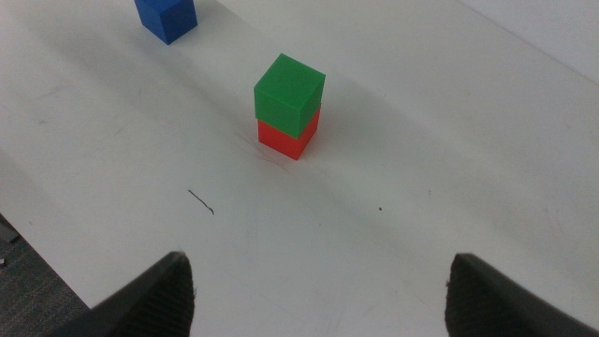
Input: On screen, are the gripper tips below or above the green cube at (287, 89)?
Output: The gripper tips appear below the green cube at (287, 89) in the camera image.
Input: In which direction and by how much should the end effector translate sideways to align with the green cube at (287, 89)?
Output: Close to 1.7 centimeters to the left.
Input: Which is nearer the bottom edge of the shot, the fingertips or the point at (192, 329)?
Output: The point at (192, 329) is nearer the bottom of the shot than the fingertips.
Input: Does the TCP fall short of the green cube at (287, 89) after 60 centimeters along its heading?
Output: no
